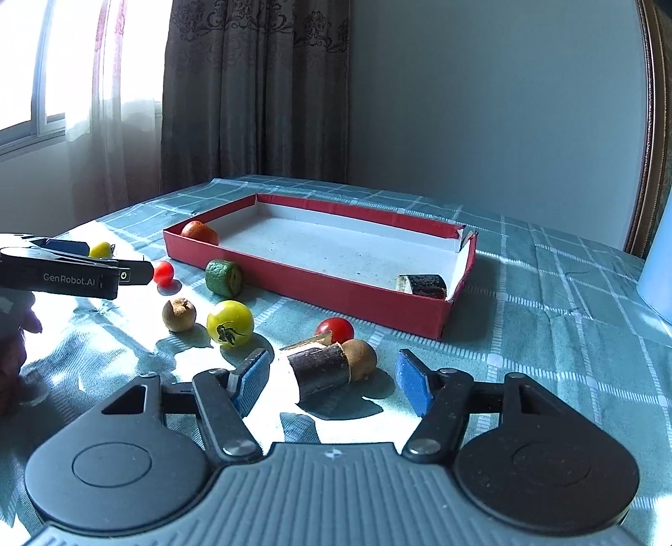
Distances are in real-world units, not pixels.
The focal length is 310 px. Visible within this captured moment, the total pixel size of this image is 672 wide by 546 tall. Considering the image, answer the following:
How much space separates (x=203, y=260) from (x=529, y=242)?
1.607 ft

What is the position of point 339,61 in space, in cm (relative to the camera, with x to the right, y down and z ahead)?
(3.4, -99.6, 118.9)

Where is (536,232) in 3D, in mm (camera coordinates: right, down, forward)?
(394, -91, 507)

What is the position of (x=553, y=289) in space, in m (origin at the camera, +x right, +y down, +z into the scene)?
(0.265, 0.012, 0.307)

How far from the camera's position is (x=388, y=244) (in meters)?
0.39

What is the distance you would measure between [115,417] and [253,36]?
3.862ft

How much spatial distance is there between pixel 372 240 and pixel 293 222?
124 mm

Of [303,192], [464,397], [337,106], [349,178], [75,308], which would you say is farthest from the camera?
[349,178]

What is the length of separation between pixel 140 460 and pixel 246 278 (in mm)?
252

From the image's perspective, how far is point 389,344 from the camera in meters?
0.23

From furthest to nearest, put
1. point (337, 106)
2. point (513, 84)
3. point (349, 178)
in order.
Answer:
1. point (349, 178)
2. point (337, 106)
3. point (513, 84)

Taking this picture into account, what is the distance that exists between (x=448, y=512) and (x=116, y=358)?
0.23m

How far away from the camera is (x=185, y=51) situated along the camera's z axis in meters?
0.78

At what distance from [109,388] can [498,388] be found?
0.706ft

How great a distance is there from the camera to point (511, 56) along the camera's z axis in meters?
0.78

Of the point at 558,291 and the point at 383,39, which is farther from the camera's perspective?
the point at 383,39

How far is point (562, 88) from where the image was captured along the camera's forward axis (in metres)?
0.70

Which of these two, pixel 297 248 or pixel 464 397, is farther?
pixel 297 248

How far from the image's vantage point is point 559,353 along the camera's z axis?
20.8 cm

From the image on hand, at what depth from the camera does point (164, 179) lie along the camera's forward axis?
0.86 metres

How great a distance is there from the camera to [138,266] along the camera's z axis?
20.6 cm

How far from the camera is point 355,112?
130.3 centimetres

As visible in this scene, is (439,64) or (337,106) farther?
(337,106)
